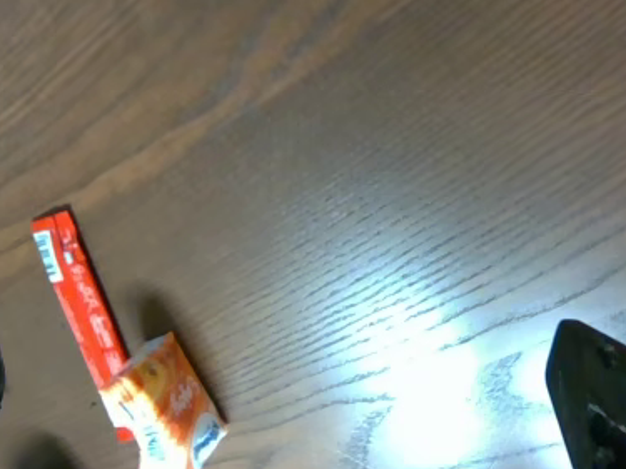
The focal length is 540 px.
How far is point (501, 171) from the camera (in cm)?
26.0
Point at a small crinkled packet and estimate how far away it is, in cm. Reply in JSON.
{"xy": [157, 401], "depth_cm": 29.6}
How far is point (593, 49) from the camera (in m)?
0.238
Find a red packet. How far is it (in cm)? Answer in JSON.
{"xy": [57, 236], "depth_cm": 33.8}
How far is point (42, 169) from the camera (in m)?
0.338
